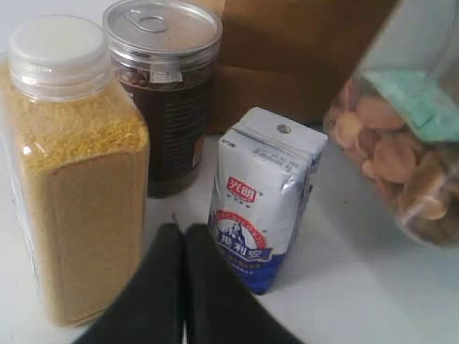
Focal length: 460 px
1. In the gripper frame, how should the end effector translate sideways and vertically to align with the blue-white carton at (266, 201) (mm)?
right by 42 millimeters and down by 40 millimeters
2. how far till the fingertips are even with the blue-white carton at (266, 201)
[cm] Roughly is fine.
10 centimeters
